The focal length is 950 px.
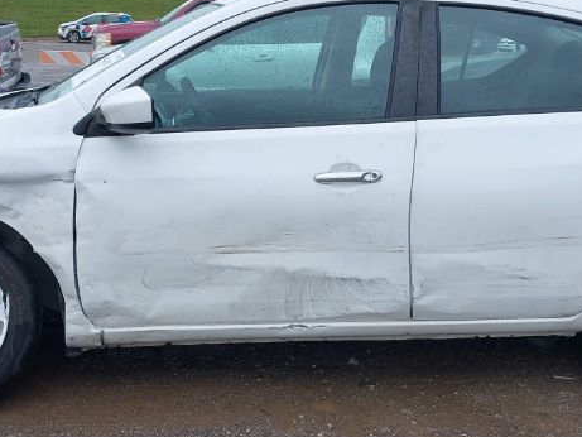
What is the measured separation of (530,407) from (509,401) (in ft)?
0.32

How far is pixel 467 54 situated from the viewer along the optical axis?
399 cm

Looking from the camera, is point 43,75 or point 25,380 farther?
point 43,75

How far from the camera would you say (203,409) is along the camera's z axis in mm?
3912

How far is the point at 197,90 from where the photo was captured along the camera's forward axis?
3.84 m

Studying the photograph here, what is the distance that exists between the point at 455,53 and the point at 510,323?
1.15m

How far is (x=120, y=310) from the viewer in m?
3.80

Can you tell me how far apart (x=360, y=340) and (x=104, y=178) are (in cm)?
143

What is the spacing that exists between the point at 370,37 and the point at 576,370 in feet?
5.89

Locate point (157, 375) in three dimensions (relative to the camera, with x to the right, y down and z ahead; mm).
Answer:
(-597, 700, 4249)

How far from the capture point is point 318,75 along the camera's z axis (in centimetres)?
394

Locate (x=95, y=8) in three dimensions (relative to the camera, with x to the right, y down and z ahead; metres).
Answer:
(-10.22, -10.98, 49.10)

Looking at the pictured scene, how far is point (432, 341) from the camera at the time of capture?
477 cm

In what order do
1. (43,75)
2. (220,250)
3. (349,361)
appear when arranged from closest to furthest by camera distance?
(220,250) → (349,361) → (43,75)

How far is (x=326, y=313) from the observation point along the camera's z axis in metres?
3.91

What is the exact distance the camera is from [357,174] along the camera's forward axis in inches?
149

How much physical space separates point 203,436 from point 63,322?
2.40 feet

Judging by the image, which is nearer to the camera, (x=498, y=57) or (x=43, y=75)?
(x=498, y=57)

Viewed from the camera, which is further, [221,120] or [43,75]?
[43,75]

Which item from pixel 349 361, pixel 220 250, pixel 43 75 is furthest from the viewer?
pixel 43 75

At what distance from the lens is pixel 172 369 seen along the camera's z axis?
14.2 ft

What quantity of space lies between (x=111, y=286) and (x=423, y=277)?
1.25 m

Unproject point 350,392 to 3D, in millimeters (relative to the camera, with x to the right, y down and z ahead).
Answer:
(251, 740, 4117)
